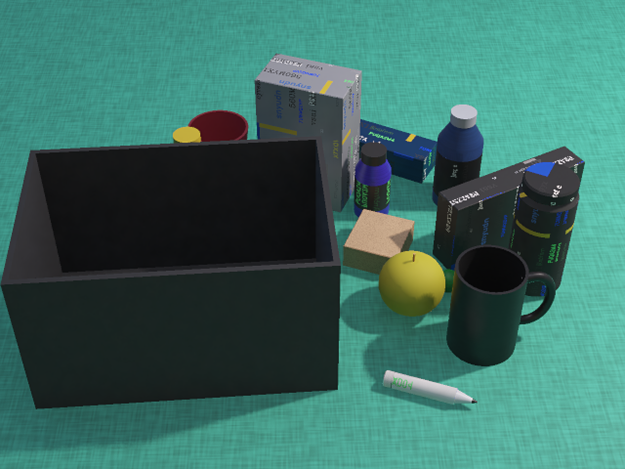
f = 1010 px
distance camera to the bottle at column 372, row 180: 117 cm
the spot at column 64, row 102-the spot at column 455, row 320 closer to camera: the spot at column 455, row 320
point-to-point distance the box at column 376, row 240–the marker at column 425, row 388: 21 cm
distance between the bottle at column 372, row 180 and the spot at column 70, row 151: 35 cm
true distance the spot at column 64, row 102 to the spot at column 455, row 320: 68 cm
viewer distance to the spot at column 70, row 151: 103 cm
the marker at column 425, row 388 depth value: 99 cm
